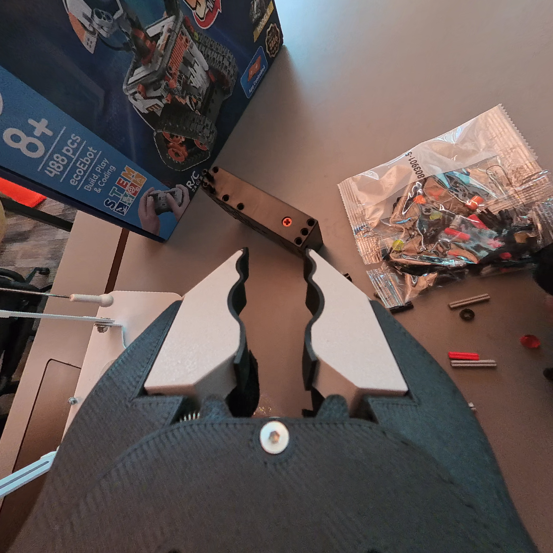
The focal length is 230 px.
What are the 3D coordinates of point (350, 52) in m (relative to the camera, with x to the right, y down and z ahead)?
(0.084, -0.254, 0.264)

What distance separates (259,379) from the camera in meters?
0.212

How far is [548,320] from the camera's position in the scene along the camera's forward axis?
5.67 inches

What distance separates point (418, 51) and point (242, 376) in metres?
0.332

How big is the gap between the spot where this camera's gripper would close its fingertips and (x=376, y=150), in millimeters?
157

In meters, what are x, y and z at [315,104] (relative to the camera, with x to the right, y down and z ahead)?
(0.045, -0.198, 0.266)

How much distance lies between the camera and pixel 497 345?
0.151 m

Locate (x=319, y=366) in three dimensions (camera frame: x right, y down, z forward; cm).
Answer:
(1.3, 2.7, 6.9)

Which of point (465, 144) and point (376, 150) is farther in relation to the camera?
point (376, 150)

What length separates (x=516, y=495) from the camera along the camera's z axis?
132 mm

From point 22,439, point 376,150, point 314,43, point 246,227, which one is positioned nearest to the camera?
point 376,150

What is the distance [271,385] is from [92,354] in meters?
0.261

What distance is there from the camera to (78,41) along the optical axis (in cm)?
16.9

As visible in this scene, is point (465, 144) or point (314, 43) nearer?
point (465, 144)

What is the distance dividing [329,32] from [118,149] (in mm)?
288

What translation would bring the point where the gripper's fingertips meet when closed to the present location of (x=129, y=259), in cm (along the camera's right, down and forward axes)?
(-21.4, -1.0, 18.5)

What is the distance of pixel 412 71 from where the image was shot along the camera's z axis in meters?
0.226

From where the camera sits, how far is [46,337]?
0.375m

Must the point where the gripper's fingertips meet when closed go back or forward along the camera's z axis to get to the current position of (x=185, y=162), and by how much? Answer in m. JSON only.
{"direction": "forward", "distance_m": 0.127}

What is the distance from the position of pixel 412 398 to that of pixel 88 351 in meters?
0.392

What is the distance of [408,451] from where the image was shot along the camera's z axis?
47mm

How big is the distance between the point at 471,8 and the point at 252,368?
15.48 inches

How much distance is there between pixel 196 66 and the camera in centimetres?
23.8

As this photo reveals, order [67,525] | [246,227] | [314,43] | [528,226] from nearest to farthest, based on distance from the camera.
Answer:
[67,525]
[528,226]
[246,227]
[314,43]

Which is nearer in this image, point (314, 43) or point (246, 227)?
point (246, 227)

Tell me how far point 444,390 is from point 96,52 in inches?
11.70

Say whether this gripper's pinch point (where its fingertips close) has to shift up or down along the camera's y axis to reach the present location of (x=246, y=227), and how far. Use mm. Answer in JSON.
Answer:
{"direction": "up", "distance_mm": 40}
